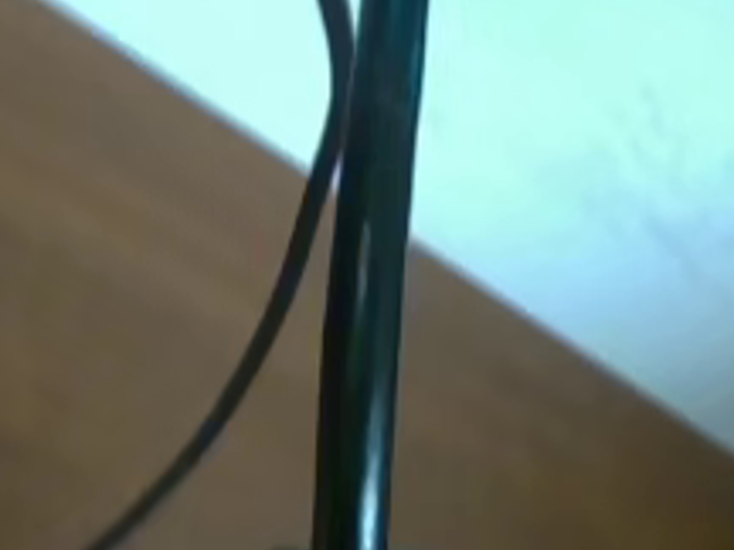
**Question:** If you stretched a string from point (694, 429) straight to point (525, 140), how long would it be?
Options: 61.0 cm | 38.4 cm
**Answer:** 38.4 cm

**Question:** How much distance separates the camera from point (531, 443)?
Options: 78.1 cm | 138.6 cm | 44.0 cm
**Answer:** 78.1 cm

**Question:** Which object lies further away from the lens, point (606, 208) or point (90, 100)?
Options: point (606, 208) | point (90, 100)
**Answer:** point (606, 208)

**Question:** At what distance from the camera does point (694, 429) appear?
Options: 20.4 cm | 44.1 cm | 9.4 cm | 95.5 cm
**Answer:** 95.5 cm

